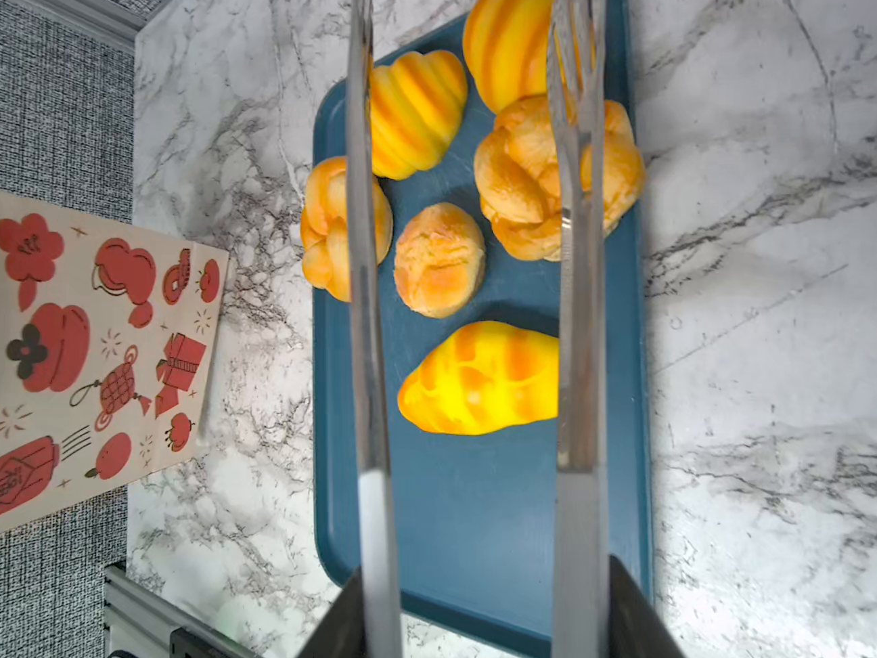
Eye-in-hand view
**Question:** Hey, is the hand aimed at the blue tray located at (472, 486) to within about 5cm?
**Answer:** No.

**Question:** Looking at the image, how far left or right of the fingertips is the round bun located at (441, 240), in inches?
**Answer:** 1.1in left.

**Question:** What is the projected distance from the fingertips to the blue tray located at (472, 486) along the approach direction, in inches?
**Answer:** 6.5in.

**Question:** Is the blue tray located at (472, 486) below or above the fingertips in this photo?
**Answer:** Above.

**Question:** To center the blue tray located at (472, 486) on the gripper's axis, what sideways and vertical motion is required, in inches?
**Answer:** 0.4in left / 5.2in down.

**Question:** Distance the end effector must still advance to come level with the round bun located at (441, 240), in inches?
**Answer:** 8.1in.

